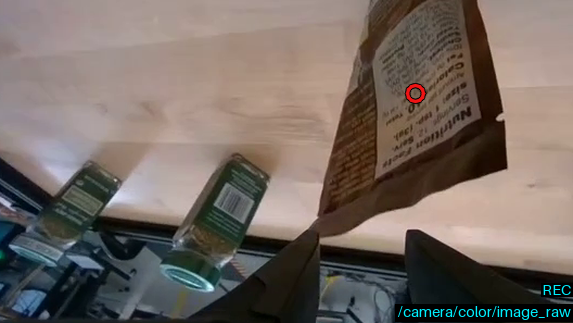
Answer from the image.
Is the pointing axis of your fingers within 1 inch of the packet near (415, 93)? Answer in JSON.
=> {"result": false}
